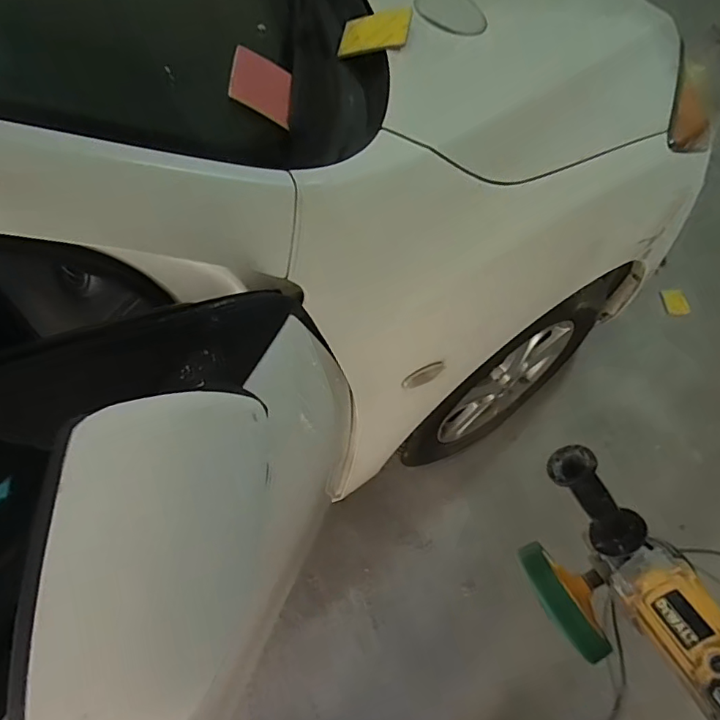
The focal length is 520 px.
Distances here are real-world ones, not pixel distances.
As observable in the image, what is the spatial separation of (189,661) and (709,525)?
1.51m

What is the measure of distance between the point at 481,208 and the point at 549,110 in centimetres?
24.0

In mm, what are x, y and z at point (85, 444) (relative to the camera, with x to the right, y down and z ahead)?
(-163, 50, 311)

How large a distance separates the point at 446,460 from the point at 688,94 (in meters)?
0.96

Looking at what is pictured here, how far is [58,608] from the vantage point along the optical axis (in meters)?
0.28

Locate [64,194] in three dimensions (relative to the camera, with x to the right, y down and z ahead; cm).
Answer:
(-26.9, -15.1, 47.4)

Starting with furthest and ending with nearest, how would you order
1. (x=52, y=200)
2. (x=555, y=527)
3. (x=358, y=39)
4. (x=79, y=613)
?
1. (x=555, y=527)
2. (x=358, y=39)
3. (x=52, y=200)
4. (x=79, y=613)

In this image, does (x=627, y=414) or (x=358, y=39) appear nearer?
(x=358, y=39)

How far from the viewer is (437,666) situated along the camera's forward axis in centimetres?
121.6

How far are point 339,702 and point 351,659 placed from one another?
8.8 centimetres

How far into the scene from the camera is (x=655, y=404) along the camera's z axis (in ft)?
5.68

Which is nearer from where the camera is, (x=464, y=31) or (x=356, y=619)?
(x=464, y=31)

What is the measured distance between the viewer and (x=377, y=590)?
1.29 meters

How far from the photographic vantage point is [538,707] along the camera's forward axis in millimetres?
1164

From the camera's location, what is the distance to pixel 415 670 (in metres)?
1.21

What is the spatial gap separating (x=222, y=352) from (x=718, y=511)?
4.862 ft

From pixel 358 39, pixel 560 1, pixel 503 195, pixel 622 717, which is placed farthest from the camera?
pixel 622 717

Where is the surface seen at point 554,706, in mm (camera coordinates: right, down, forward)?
(434, 774, 1164)

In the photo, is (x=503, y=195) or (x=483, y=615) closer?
(x=503, y=195)

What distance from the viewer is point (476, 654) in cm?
122.8

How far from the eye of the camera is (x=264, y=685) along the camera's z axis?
45.47 inches

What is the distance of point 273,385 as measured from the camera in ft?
1.91

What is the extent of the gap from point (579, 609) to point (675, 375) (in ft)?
4.54
